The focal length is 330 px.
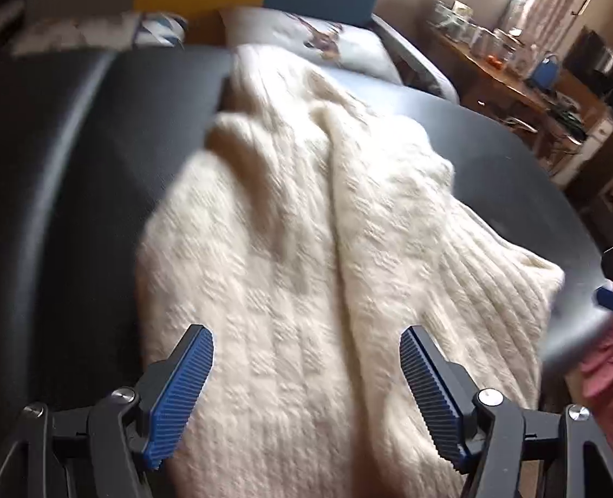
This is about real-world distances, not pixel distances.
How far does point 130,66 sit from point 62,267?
0.34 meters

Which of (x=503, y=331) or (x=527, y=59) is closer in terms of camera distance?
(x=503, y=331)

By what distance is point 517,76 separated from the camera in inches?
48.48

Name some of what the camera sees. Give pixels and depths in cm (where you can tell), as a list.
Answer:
- cluttered wooden desk [511,80]
- cream knitted sweater [312,214]
- black table [14,185]
- printed pillow [312,34]: 75.7 cm

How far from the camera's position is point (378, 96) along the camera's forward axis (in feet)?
1.77

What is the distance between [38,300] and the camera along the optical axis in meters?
0.19

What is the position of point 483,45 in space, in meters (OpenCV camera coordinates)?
(0.731, -0.831, 1.041)

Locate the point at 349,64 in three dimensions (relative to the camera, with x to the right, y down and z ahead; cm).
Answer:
(11.3, -48.7, 78.2)

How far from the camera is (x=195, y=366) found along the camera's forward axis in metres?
0.10

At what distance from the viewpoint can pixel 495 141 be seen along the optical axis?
0.63 metres

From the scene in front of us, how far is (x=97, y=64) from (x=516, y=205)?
71.8cm

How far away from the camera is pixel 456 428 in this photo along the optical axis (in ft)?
0.22

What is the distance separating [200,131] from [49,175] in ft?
0.57

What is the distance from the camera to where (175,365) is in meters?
0.09

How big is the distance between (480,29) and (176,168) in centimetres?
137.1

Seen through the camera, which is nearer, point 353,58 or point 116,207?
point 116,207

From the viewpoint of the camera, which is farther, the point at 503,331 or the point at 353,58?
the point at 353,58

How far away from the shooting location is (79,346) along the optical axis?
0.623 feet
